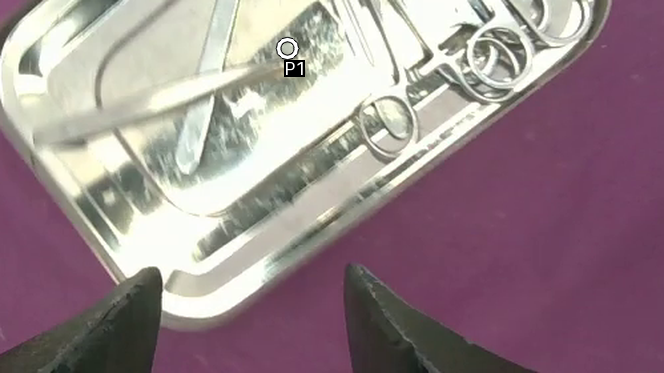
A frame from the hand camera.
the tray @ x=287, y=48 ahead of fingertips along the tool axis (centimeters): 12
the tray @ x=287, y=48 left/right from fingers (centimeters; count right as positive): 1
